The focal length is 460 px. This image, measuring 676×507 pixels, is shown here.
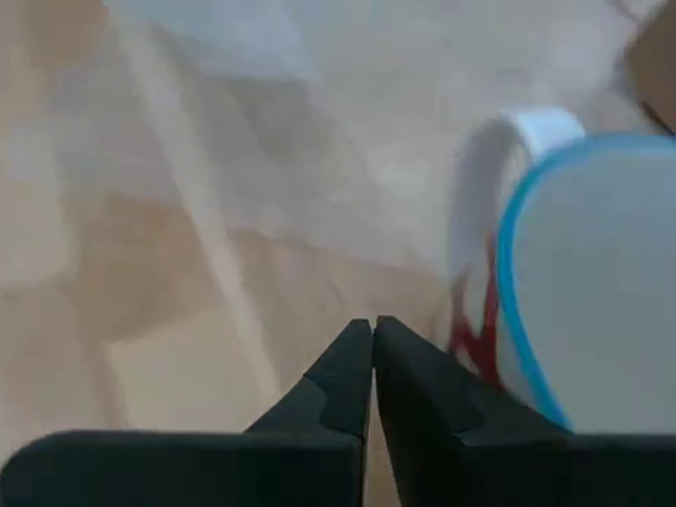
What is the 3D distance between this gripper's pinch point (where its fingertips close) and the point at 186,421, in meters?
0.081

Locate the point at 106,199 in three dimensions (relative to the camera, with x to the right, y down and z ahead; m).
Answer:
(-0.099, -0.023, 0.191)

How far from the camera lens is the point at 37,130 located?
0.205 meters

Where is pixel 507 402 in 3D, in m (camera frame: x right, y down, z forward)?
(0.024, 0.021, 0.066)

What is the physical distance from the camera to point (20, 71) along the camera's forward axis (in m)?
0.223

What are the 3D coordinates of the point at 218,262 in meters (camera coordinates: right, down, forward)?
(-0.049, 0.004, 0.184)

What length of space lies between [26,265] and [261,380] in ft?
0.332

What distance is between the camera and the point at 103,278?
173mm

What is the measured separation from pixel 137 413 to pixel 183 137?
0.128 m

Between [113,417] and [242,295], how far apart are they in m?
0.061

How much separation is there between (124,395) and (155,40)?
196 millimetres

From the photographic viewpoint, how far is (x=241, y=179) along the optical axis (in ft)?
0.684

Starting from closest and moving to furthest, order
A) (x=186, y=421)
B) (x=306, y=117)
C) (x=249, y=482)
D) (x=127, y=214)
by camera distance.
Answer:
1. (x=249, y=482)
2. (x=186, y=421)
3. (x=127, y=214)
4. (x=306, y=117)

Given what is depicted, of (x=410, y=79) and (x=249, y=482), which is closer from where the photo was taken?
(x=249, y=482)

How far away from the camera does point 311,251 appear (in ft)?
0.637

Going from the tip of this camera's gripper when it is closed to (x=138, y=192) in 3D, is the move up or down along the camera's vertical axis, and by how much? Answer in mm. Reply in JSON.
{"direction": "up", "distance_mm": 46}

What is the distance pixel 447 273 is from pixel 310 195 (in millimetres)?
71

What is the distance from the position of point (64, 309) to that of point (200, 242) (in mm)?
56

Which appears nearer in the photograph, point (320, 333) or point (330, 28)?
point (320, 333)

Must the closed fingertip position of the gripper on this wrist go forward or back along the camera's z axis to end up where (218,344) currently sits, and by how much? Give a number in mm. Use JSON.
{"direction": "forward", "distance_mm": 57}

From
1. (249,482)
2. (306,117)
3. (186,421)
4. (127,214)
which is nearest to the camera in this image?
(249,482)

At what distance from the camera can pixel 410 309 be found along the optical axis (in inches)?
7.38

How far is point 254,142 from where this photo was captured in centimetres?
22.2

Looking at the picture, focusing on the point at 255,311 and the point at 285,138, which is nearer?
the point at 255,311

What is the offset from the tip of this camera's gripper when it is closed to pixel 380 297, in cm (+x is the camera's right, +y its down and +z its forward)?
(1.0, -0.1, 7.8)

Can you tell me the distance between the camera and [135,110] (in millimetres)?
221

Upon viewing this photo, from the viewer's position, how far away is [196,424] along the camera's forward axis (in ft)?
0.496
